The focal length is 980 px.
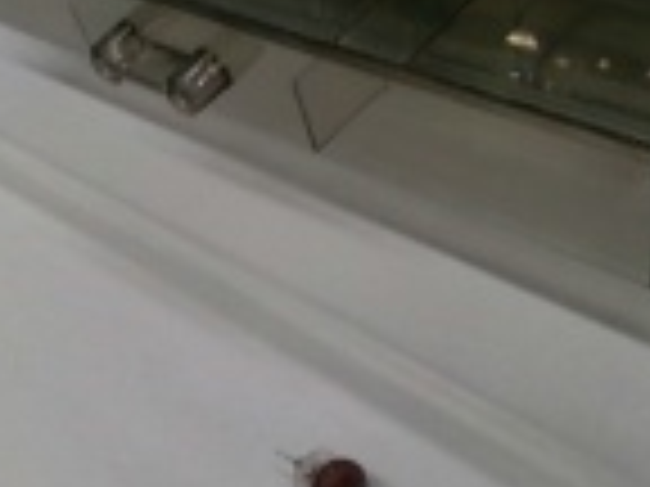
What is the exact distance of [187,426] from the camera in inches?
7.86

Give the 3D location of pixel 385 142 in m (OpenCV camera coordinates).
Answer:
(0.010, -0.018, 0.179)

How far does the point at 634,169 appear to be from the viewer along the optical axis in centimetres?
14.1

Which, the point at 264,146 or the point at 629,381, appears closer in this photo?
the point at 629,381

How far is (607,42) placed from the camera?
23.5 cm

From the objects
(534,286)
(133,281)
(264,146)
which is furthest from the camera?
(264,146)

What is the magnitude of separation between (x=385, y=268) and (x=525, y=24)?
68 mm

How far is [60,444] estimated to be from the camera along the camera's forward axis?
20.3cm

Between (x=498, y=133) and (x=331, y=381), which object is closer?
(x=498, y=133)

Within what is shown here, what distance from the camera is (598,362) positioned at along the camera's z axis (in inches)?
7.47

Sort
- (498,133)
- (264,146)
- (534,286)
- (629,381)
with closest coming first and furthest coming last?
1. (498,133)
2. (629,381)
3. (534,286)
4. (264,146)

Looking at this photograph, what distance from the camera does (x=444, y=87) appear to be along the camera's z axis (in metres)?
0.159

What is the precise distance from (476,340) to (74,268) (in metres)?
0.102

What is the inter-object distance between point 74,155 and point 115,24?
6.4cm

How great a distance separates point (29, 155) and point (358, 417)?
141 millimetres

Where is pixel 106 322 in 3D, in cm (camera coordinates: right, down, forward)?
(-5.1, 1.9, 22.6)

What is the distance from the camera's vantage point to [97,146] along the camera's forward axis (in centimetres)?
27.5

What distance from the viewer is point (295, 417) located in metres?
0.196

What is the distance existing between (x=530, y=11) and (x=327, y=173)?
5.9 cm

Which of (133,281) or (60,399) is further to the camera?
(133,281)

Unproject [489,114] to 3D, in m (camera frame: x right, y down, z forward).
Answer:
(0.024, -0.019, 0.154)

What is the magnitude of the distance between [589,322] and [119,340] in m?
0.101

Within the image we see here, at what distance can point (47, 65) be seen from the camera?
313 mm
